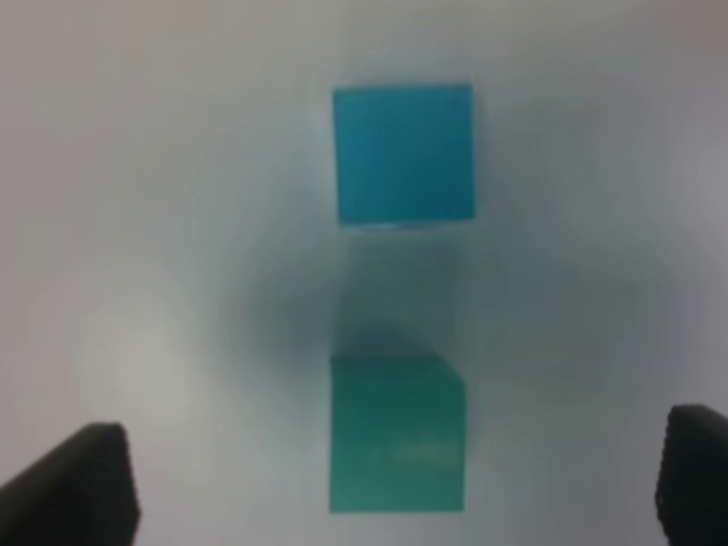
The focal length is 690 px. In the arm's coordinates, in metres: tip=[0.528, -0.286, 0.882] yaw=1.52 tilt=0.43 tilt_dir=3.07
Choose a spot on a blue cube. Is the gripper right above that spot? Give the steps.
Blue cube: at (404, 154)
Spot straight below the gripper: (363, 389)
Gap right in the image ≈ 0.010 m
Gap up in the image ≈ 0.064 m
Image right, in the arm's axes = (cos(yaw), sin(yaw)) = (cos(1.52), sin(1.52)) = (0.051, 0.999)
Image up, in the arm's axes = (-sin(yaw), cos(yaw)) = (-0.999, 0.051)
Move = gap right · image right + gap up · image up = 0.010 · (0.051, 0.999) + 0.064 · (-0.999, 0.051) = (-0.063, 0.013) m
New position = tip + move = (0.528, -0.286) + (-0.063, 0.013) = (0.465, -0.273) m
Length of the move = √((-0.063)² + 0.013²) = 0.064 m
Lined up (within 0.02 m)? 0.064 ≥ 0.02, so no
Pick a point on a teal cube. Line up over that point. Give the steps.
Teal cube: at (396, 431)
Spot straight below the gripper: (363, 389)
Gap right in the image ≈ 0.009 m
Gap up in the image ≈ -0.011 m
Image right, in the arm's axes = (cos(yaw), sin(yaw)) = (cos(1.52), sin(1.52)) = (0.051, 0.999)
Image up, in the arm's axes = (-sin(yaw), cos(yaw)) = (-0.999, 0.051)
Move = gap right · image right + gap up · image up = 0.009 · (0.051, 0.999) + (-0.011) · (-0.999, 0.051) = (0.011, 0.008) m
New position = tip + move = (0.528, -0.286) + (0.011, 0.008) = (0.539, -0.278) m
Length of the move = √(0.011² + 0.008²) = 0.014 m
Lined up before the move (within 0.02 m)? 0.014 < 0.02, so yes
